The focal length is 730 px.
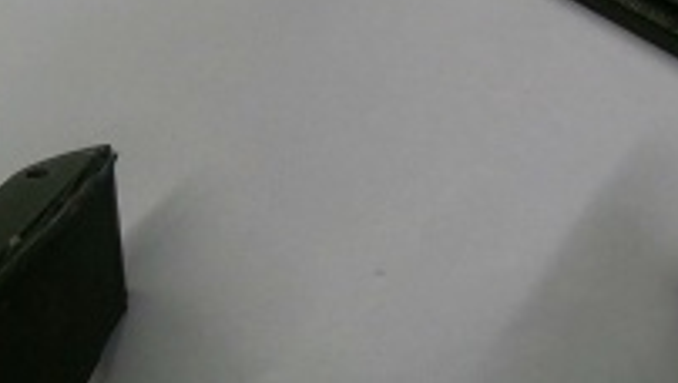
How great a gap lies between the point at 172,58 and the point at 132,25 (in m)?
0.010

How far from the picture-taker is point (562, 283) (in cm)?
10.3

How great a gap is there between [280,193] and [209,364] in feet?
0.086

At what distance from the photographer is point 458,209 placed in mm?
107

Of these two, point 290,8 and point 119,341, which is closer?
point 119,341

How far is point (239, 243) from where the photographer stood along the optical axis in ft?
0.347

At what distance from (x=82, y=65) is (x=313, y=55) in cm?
3.8

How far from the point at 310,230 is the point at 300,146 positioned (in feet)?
0.045

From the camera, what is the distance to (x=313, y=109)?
11.5cm

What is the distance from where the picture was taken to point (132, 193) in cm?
10.9

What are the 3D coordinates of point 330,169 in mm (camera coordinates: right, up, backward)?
(-1, 3, -110)

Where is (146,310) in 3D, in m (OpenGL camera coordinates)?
(-0.027, -0.016, -0.102)

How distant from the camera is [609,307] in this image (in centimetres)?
10.1

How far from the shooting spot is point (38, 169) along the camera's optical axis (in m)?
0.084

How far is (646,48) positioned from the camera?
0.119 m

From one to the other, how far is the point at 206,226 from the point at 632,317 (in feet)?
0.201

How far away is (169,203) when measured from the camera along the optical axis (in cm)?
10.8

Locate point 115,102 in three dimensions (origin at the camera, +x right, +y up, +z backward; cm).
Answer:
(-3.5, 1.4, -11.5)

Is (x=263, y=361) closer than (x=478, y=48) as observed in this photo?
Yes
